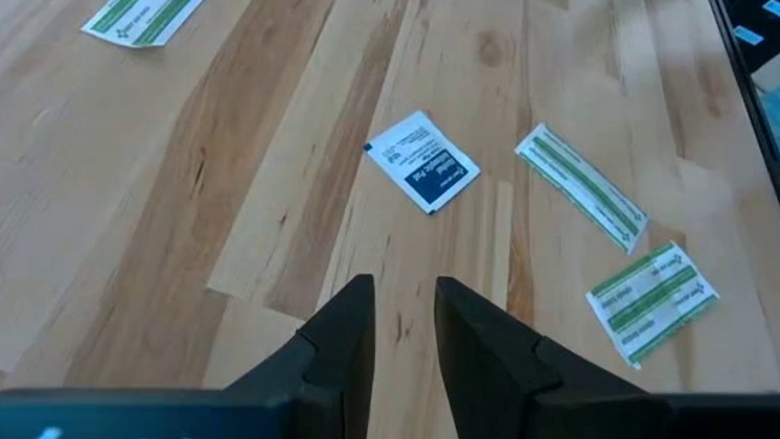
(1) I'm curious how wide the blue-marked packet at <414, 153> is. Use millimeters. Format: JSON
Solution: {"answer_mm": 50}
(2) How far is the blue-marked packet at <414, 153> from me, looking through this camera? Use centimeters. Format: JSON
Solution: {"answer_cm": 24.8}
